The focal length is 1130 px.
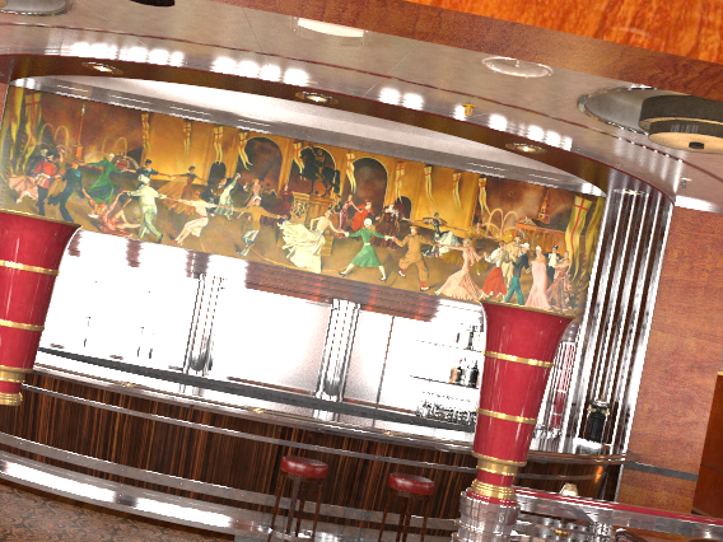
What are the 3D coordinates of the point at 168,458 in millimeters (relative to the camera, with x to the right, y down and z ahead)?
(-1502, 1463, 8672)

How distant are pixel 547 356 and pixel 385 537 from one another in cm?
494

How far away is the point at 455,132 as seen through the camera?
31.7 ft

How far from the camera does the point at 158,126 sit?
1158 cm

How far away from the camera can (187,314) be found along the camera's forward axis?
11.7 metres

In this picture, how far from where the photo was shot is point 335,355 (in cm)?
1166

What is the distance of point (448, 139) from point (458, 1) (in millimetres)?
9598

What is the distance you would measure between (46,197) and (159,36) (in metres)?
3.84

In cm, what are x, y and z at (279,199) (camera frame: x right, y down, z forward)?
(-85, -74, 1165)

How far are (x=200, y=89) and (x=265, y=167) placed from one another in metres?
1.03

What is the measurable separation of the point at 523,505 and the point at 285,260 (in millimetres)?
7054

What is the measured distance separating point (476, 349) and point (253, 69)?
4253 millimetres

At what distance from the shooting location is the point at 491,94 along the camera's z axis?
823cm

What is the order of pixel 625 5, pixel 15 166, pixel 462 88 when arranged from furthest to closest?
pixel 15 166, pixel 462 88, pixel 625 5

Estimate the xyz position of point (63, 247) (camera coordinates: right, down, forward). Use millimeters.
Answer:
(-1178, -94, 4395)

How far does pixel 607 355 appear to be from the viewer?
11.7 meters

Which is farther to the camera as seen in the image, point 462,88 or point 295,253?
point 295,253

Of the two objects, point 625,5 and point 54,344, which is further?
point 54,344

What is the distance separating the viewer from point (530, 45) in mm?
2254

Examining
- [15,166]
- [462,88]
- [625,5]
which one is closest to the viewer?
[625,5]

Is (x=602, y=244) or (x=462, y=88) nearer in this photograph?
(x=462, y=88)

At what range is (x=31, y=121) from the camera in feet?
37.7

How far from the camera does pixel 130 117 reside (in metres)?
11.6
